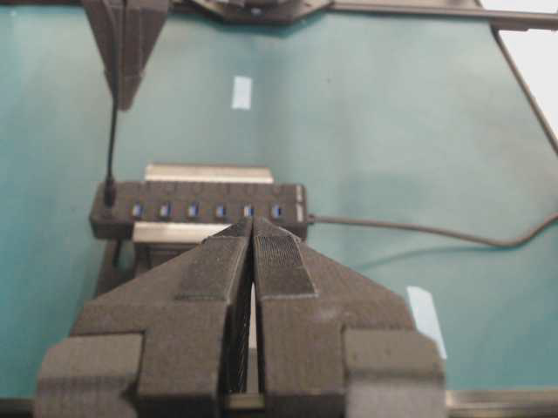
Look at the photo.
Along the viewing direction, how far away is the hub located at <201, 210>? (Unit: cm) Answer in a sentence.
=> Along the camera's viewing axis, the hub located at <201, 210> is 41.0 centimeters out.
At what distance from the camera does pixel <157, 115> appear? (Unit: cm) Answer in a sentence.
=> From where the picture was taken, pixel <157, 115> is about 56.1 centimeters away.
How far does pixel <216, 50> lie from the point of view of this shot? (Unit: cm) Answer in a sentence.
=> The distance between the lens and pixel <216, 50> is 64.7 centimeters.
What's the distance from my viewpoint to pixel <26, 391>? (Unit: cm) Answer in a sentence.
=> From the lens, pixel <26, 391> is about 36.0 centimeters away.
